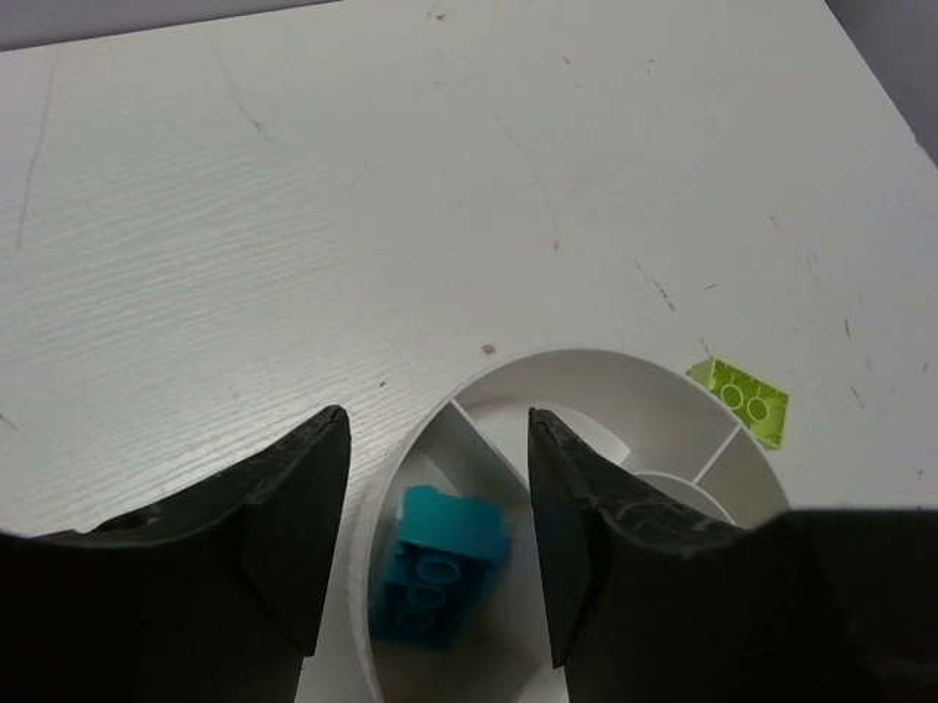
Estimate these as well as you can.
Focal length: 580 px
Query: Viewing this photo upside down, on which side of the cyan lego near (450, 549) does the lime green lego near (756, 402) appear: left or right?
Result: left
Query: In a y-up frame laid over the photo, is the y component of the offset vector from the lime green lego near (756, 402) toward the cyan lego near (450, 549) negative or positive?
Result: negative
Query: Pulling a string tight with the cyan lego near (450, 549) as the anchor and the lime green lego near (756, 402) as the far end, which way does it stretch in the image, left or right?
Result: right
